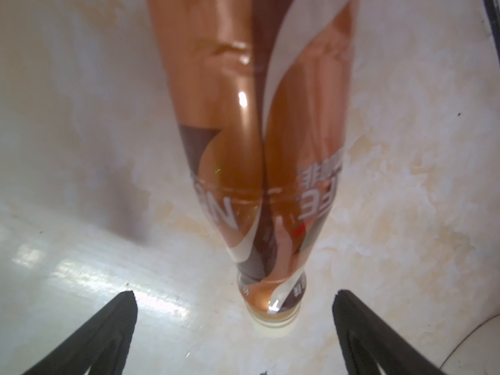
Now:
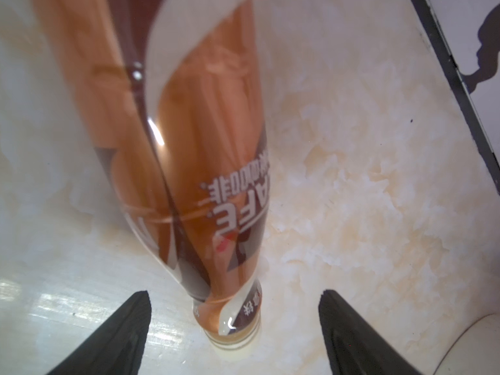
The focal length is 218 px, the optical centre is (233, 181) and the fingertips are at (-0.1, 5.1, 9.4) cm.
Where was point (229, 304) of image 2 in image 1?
[282, 285]
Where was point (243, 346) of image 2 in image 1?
[285, 325]
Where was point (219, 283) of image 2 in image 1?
[282, 265]
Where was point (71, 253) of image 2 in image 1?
[128, 228]
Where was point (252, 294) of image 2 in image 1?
[301, 277]
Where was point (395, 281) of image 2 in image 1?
[419, 274]
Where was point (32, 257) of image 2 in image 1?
[94, 230]
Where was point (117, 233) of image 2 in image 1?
[170, 211]
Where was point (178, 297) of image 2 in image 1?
[221, 276]
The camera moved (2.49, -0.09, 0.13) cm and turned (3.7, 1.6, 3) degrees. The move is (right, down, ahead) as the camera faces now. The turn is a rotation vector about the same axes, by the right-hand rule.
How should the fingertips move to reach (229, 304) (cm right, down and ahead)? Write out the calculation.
In image 1: (282, 285)
Lens distortion: small
With the camera's turn undone = (282, 285) rotated by (-3.7, -1.6, -3) degrees = (283, 299)
Disparity in x = 283 − 229 = 54 px
Pixels from centre = 283 − 233 = 50 px
Depth = (focal length × move right − pixels from centre × move ahead) ÷ disparity = (218 × 2.49 − 50 × 0.13) ÷ 54 = (542.82 − 6.5) ÷ 54 = 536.32 ÷ 54 = 9.9 cm
Right of the camera ≈ -0.2 cm
Down from the camera ≈ 5.3 cm
From the fingertips = (right, down, depth) − fingertips = (-0.2, 5.3, 9.9) − (-0.1, 5.1, 9.4) = (-0.1, 0.2, 0.5) cm
Would the fingertips close on that exact spot? yes
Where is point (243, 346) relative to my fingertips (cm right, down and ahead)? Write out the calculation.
In image 1: (285, 325)
Lens distortion: small
With the camera's turn undone = (285, 325) rotated by (-3.7, -1.6, -3) degrees = (289, 342)
Disparity in x = 289 − 243 = 46 px
Pixels from centre = 289 − 233 = 56 px
Depth = (focal length × move right − pixels from centre × move ahead) ÷ disparity = (218 × 2.49 − 56 × 0.13) ÷ 46 = (542.82 − 7.28) ÷ 46 = 535.54 ÷ 46 = 11.6 cm
Right of the camera ≈ 0.5 cm
Down from the camera ≈ 8.2 cm
From the fingertips = (right, down, depth) − fingertips = (0.5, 8.2, 11.6) − (-0.1, 5.1, 9.4) = (0.6, 3.1, 2.2) cm
Would the fingertips close on that exact spot? no
